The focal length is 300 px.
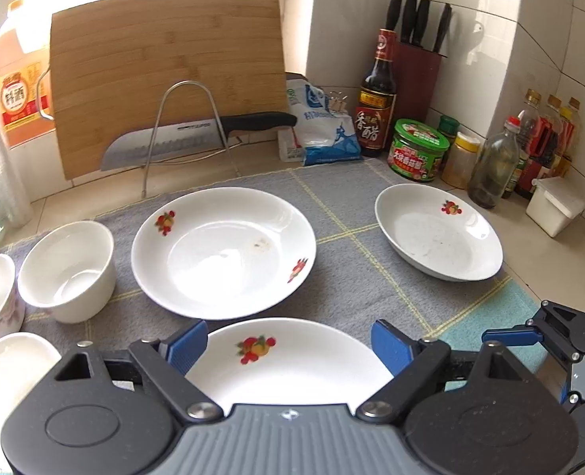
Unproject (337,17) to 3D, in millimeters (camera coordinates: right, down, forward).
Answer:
(85, -413, 435)

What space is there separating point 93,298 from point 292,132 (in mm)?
395

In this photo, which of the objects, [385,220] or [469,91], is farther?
[469,91]

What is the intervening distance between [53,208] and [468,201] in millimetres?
700

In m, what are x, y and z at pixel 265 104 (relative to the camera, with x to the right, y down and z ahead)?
(-0.043, -0.210, 0.434)

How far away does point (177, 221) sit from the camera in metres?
0.323

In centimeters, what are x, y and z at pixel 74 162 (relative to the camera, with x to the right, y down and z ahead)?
(-29.3, -10.5, 31.1)

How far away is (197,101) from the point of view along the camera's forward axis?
1.224 ft

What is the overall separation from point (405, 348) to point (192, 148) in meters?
0.386

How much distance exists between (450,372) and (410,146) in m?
0.444

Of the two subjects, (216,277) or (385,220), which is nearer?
(216,277)

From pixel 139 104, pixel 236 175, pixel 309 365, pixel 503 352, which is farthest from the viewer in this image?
pixel 236 175

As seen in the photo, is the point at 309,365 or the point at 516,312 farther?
the point at 516,312

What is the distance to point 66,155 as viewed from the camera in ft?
0.985

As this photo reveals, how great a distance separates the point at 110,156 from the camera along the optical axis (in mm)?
333

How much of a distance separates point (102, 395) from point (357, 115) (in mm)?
550

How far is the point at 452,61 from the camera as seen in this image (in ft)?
1.482

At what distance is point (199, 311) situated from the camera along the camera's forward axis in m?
0.235

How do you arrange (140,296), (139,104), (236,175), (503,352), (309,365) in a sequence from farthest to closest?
(236,175)
(139,104)
(140,296)
(309,365)
(503,352)

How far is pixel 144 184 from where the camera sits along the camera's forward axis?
0.379 m

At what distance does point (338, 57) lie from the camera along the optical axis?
0.496 m

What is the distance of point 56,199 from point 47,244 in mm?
207

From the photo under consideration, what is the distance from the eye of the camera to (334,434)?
0.050 meters
